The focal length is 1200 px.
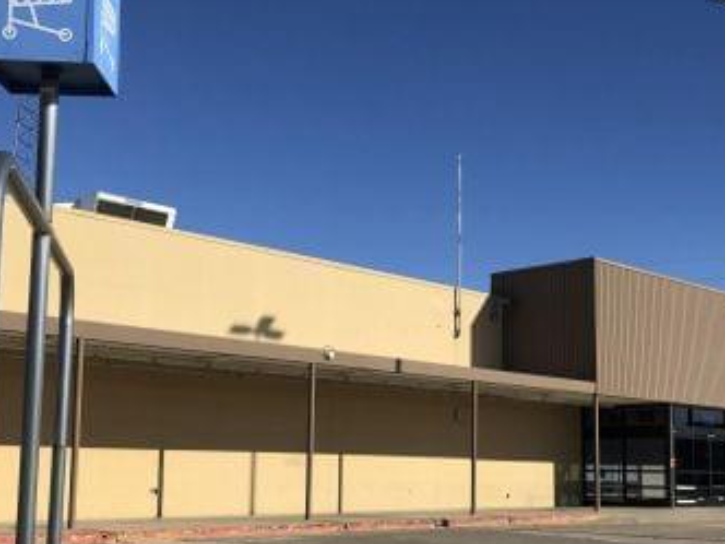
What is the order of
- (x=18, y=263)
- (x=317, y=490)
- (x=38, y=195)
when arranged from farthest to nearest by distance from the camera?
(x=317, y=490) > (x=18, y=263) > (x=38, y=195)

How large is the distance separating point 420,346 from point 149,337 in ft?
36.6

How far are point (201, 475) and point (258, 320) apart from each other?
3.76 meters

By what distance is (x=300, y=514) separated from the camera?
26963 millimetres

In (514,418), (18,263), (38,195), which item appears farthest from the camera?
(514,418)

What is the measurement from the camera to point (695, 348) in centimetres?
3582

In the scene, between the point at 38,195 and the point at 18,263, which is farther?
the point at 18,263

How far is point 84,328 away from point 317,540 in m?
5.20

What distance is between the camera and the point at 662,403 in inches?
1335

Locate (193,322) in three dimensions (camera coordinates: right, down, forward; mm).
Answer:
(-3553, 1056, 25669)

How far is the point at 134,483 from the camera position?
24012mm

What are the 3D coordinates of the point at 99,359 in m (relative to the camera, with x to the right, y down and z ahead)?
(-5.04, 1.67, 23.54)

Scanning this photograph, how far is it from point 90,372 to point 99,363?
0.23m

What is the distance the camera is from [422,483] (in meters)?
30.2

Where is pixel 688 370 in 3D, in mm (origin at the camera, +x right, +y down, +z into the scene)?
(9731, 2942, 35271)

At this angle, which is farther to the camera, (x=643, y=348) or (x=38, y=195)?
(x=643, y=348)

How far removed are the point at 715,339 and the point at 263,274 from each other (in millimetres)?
16435

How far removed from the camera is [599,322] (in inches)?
1257

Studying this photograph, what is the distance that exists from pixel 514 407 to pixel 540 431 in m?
1.36

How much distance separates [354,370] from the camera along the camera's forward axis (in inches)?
1002

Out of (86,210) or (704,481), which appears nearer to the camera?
(86,210)

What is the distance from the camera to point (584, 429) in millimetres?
35456

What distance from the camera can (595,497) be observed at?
33.1 m
